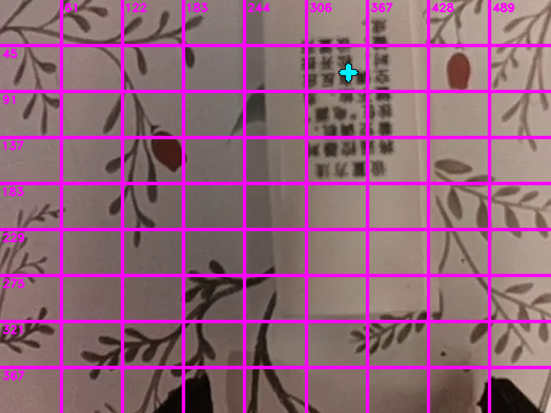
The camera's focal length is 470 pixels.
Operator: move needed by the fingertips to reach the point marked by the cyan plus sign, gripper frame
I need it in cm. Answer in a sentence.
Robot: Using the gripper's own axes, the move from the fingertips to the point marked by the cyan plus sign is 0.0 centimeters left, 6.7 centimeters up and 1.5 centimeters forward.
